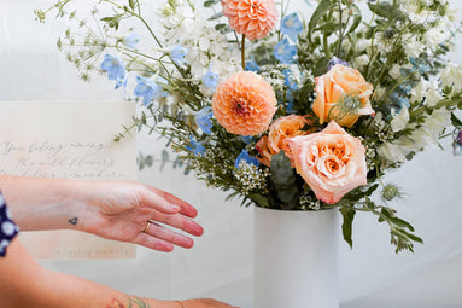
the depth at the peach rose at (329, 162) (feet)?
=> 4.5 ft.
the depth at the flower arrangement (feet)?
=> 4.8 ft.
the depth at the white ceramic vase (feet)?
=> 5.0 ft.
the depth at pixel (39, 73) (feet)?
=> 5.6 ft.
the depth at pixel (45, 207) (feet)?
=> 4.9 ft.
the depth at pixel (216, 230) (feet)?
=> 5.7 ft.
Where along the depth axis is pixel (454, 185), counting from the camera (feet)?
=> 5.9 ft.
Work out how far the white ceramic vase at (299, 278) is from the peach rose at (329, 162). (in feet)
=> 0.7 ft.
